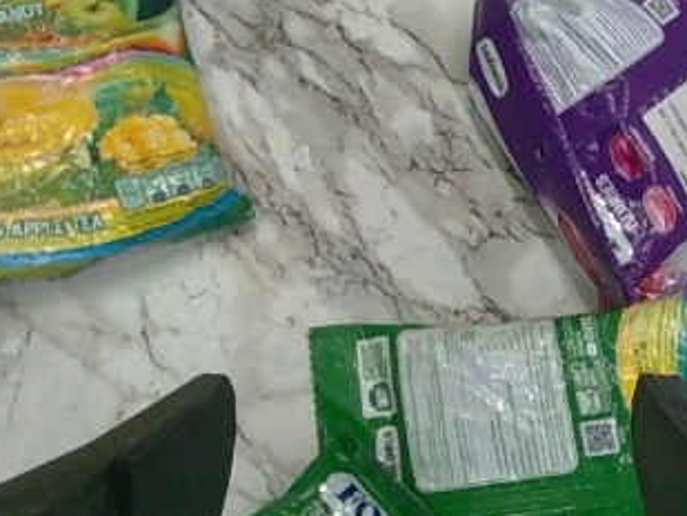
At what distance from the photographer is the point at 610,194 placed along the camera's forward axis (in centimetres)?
32.2

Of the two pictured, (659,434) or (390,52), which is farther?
(390,52)

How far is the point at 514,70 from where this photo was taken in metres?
0.328

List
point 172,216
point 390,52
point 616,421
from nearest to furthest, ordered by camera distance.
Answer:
point 616,421
point 172,216
point 390,52

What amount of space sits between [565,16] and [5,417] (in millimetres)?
246

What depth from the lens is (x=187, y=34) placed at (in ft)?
1.166

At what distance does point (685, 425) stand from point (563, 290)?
23.5cm

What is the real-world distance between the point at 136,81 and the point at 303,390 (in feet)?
0.405

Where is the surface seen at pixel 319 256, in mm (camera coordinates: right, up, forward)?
(-8, 0, 337)

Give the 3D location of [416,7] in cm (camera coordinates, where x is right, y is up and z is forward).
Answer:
(3.1, 10.4, 36.7)

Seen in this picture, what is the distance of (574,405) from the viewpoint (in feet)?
0.948

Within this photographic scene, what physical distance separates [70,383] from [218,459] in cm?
19.1

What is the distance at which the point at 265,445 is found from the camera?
31.8 centimetres

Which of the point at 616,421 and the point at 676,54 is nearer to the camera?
the point at 616,421

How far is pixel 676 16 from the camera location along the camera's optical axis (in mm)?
324

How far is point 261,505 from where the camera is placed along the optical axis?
312 millimetres

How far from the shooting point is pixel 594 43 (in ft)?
1.046

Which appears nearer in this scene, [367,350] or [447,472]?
[447,472]

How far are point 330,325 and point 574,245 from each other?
0.318 ft

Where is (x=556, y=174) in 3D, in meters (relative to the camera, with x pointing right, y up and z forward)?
(0.080, 0.031, 0.320)

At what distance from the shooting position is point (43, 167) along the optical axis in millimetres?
308

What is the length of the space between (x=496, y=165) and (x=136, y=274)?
14.4 cm

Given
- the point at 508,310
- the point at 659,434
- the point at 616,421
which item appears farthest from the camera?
the point at 508,310
